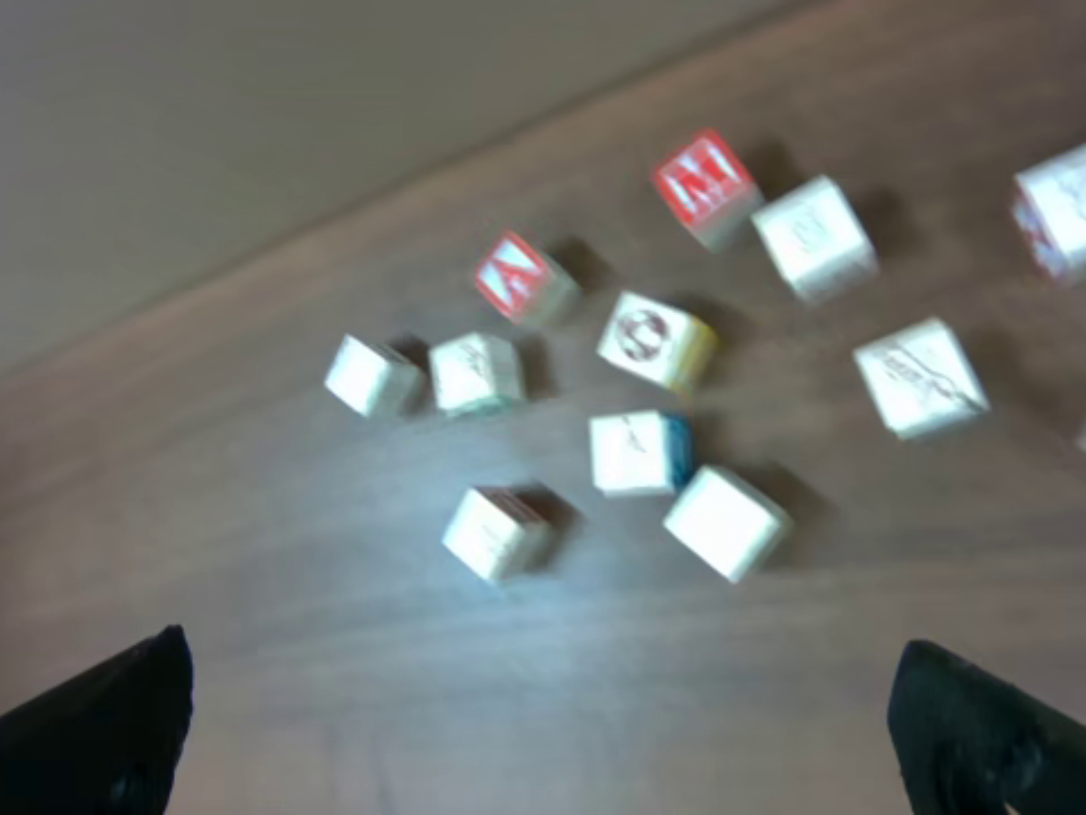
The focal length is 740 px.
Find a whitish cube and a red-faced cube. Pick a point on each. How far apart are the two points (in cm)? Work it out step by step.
Whitish cube: at (725, 521), depth: about 27.3 cm
Red-faced cube: at (711, 193), depth: about 28.9 cm
Gap across the image: about 12.7 cm
Depth gap = 28.9 - 27.3 = 1.6 cm
Distance = sqrt(gap across the image^2 + depth gap^2) = sqrt(12.7^2 + 1.6^2) = 12.8 cm
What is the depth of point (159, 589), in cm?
47.2
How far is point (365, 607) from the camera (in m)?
0.389
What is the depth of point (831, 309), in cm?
29.1
